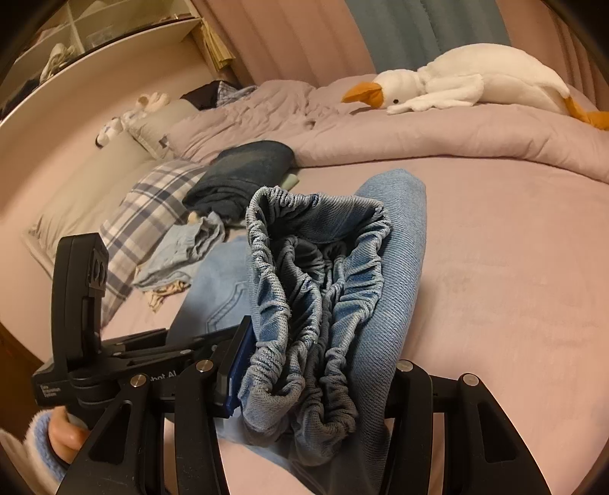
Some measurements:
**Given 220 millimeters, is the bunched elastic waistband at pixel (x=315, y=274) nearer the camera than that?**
yes

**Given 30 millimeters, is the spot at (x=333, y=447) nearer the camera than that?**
no

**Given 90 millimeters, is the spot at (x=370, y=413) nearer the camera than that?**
yes

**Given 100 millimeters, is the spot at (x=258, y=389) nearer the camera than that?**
yes

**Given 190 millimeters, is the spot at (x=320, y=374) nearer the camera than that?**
yes

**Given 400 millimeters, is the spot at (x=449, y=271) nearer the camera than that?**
yes

